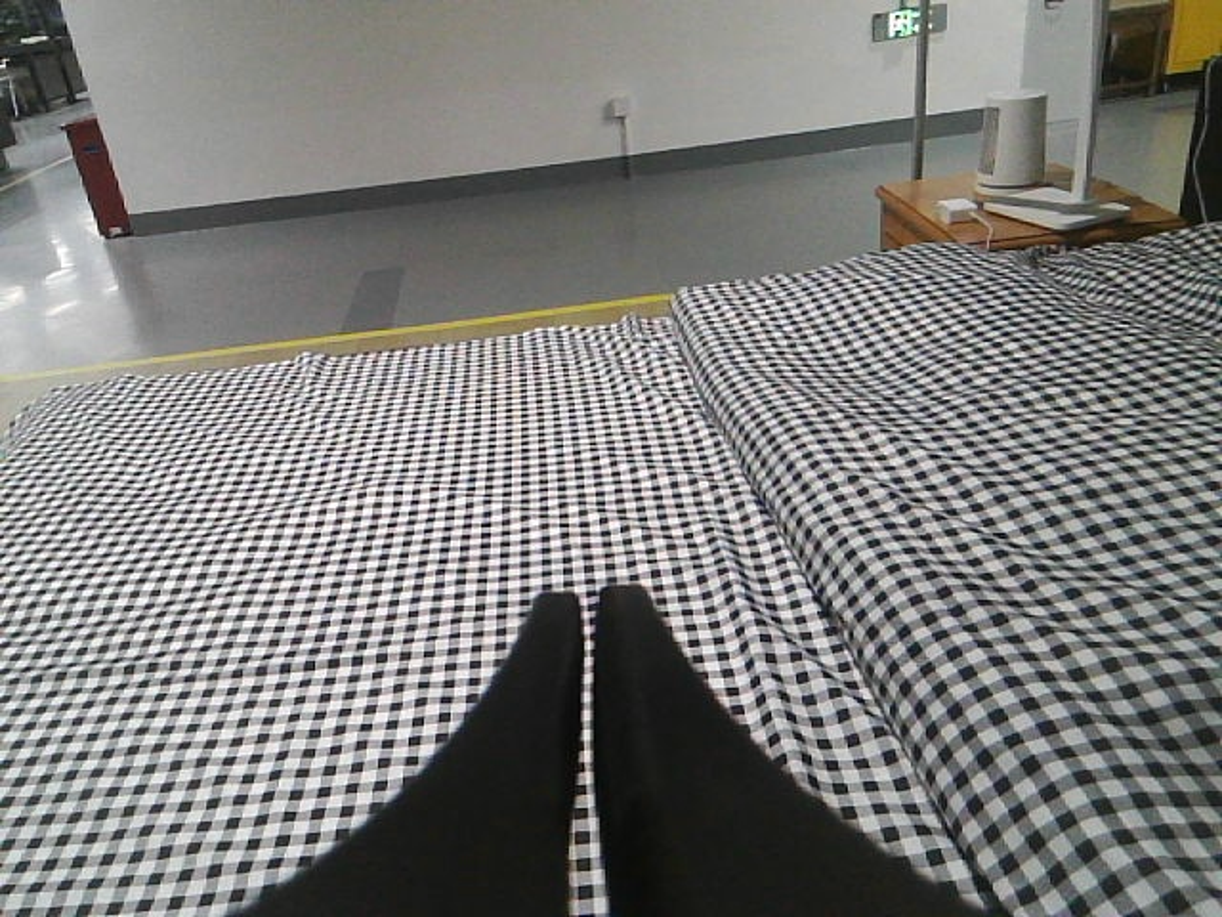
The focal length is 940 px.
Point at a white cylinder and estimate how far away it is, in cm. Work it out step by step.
Pixel: (1016, 115)
Edges: (1011, 187), (1014, 91)
Span in the image = √((1014 - 1011)² + (187 - 91)²) = 96 px
Real span ≈ 17.6 cm
Distance = focal length · real span / span in the image = 940 · 17.6 / 96 = 172.3 cm
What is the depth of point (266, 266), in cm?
384.1
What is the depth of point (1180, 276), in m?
1.25
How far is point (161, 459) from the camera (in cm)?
122.6
